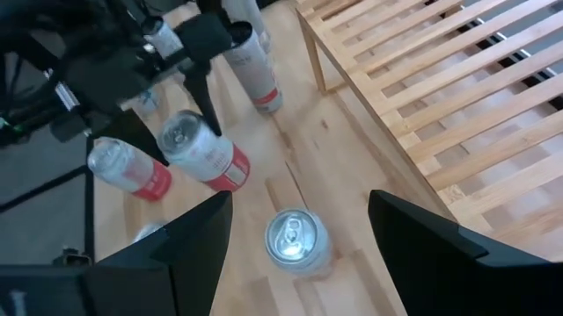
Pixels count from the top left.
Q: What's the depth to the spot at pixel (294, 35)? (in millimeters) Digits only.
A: 590
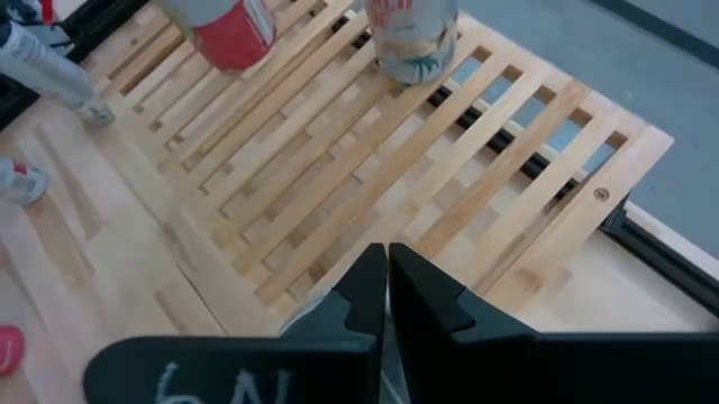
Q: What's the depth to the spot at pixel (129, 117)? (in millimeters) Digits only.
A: 310
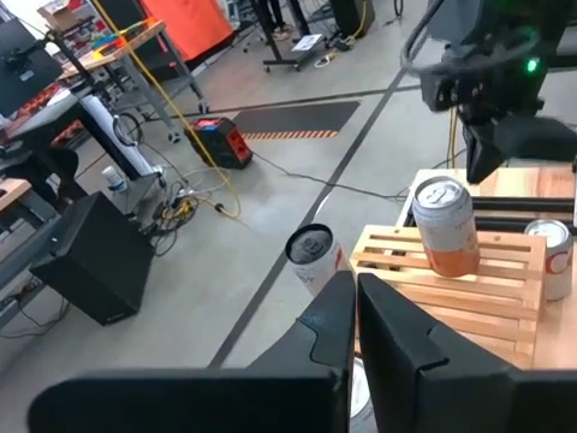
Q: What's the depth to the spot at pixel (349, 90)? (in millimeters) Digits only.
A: 3415
